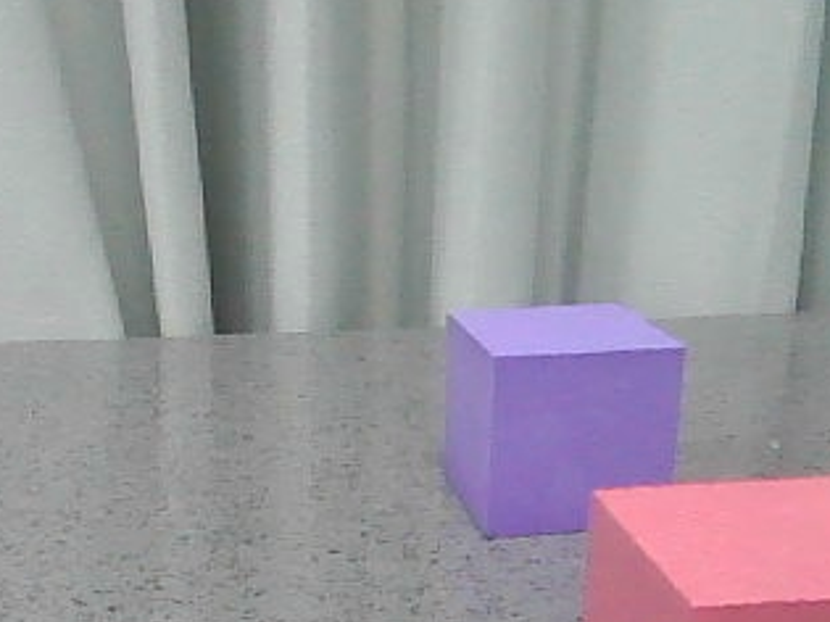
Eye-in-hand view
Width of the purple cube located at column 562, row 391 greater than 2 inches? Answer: yep
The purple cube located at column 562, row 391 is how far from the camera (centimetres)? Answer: 39.3
